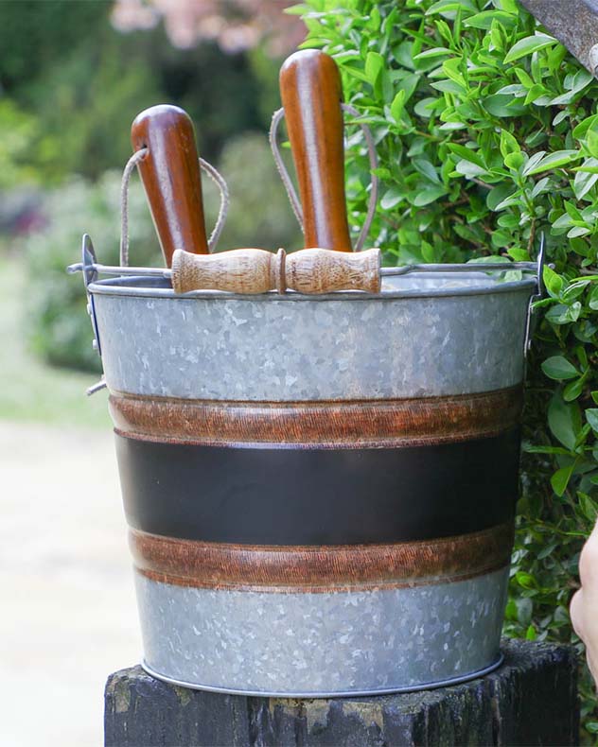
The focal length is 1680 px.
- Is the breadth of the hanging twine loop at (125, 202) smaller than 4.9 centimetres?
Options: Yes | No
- No
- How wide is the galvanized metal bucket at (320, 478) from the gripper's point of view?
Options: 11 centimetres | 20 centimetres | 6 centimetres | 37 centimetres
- 20 centimetres
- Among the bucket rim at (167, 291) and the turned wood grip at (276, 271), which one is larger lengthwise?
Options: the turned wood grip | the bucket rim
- the bucket rim
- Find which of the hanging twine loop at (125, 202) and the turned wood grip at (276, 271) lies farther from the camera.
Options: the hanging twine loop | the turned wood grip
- the hanging twine loop
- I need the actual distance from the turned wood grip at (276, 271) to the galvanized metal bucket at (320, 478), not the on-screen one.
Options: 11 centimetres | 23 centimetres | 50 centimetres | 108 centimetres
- 11 centimetres
